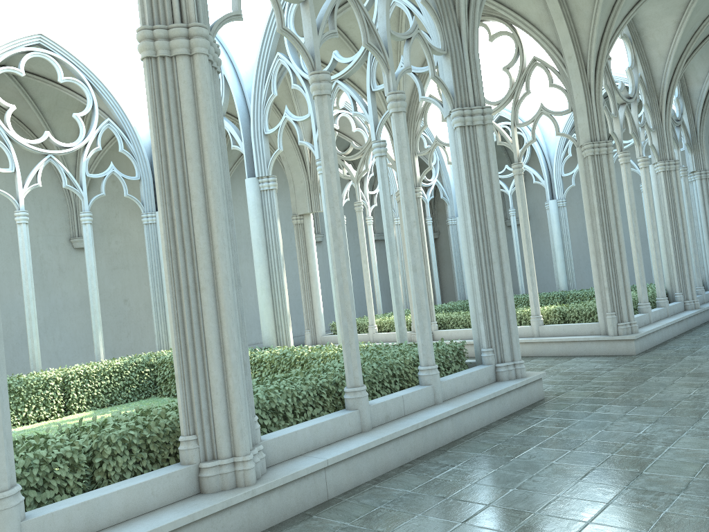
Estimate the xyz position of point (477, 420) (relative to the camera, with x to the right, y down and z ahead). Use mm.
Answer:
(1439, 1813, 7192)

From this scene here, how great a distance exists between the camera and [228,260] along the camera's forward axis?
16.2 ft

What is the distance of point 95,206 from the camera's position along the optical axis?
57.5 feet

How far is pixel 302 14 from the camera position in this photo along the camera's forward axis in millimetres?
6501

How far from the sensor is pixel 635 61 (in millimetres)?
14592

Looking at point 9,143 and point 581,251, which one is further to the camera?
point 581,251

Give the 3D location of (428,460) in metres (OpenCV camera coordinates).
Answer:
(0.74, 1.95, 6.17)

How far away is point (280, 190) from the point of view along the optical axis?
22727 millimetres

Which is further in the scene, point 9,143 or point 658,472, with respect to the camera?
point 9,143

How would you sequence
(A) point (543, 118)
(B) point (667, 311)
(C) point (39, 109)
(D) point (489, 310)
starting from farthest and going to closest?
(A) point (543, 118)
(C) point (39, 109)
(B) point (667, 311)
(D) point (489, 310)

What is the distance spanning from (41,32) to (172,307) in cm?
1057

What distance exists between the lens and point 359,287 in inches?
998

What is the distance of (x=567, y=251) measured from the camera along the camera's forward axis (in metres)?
21.1

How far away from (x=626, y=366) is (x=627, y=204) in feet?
14.4

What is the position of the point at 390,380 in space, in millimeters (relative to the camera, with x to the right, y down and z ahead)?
(436, 1374, 7360)

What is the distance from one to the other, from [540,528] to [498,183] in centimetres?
508

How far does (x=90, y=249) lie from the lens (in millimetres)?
12950

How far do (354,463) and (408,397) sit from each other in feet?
4.42

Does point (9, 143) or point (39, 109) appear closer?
point (9, 143)

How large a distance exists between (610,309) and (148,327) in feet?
42.3

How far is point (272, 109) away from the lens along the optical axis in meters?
16.6

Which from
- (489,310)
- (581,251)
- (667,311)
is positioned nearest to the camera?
(489,310)

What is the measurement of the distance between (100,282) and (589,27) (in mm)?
13885
